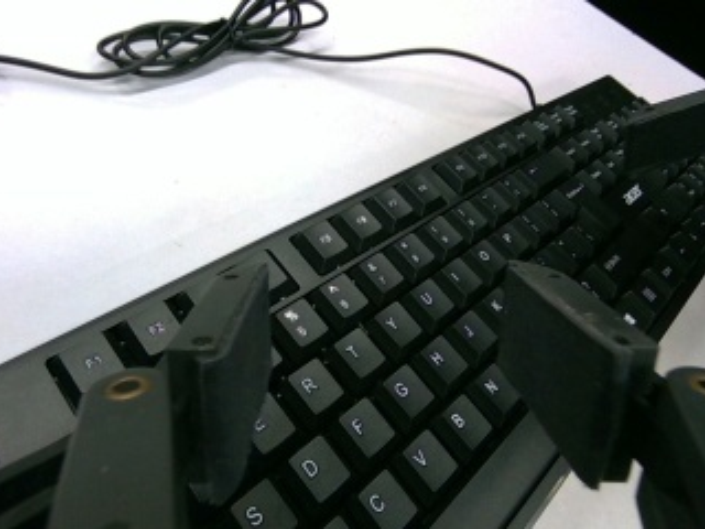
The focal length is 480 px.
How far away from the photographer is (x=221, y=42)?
249 millimetres

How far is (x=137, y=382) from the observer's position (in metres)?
0.067

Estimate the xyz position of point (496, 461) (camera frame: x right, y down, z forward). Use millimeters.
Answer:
(45, 62, 150)

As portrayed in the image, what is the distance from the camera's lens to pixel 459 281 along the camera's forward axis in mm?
185

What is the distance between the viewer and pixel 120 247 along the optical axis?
0.579ft

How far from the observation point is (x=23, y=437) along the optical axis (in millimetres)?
117

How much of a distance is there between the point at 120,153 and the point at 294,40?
0.139 m

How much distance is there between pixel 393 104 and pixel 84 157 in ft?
0.547

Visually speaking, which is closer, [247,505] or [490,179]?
[247,505]

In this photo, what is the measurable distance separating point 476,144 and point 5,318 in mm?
216

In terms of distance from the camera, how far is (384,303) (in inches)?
6.79

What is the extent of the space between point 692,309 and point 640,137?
120 millimetres

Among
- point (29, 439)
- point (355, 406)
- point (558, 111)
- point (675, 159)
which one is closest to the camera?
point (29, 439)

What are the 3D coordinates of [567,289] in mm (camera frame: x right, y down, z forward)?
(40, 5, 89)

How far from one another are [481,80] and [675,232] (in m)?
0.154

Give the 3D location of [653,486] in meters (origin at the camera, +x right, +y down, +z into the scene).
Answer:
(0.042, 0.031, 0.066)

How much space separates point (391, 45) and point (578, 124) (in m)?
0.130

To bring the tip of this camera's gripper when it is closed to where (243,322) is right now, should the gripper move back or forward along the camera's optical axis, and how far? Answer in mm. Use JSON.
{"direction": "back", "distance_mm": 31}

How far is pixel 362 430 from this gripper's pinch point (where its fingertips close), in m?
0.050

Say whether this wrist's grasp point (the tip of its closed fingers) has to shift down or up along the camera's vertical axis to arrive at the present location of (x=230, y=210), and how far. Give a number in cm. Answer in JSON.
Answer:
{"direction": "up", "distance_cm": 3.0}

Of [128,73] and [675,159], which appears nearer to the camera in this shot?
[675,159]

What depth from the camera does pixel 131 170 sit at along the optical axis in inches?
7.82

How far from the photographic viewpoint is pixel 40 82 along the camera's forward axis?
8.38 inches

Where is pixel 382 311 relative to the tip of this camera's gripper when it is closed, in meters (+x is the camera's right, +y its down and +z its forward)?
(0.002, 0.009, 0.053)

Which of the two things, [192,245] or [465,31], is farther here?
[465,31]

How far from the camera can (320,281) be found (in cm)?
16.9

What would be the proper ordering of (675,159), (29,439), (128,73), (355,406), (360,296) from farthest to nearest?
(128,73)
(675,159)
(360,296)
(355,406)
(29,439)
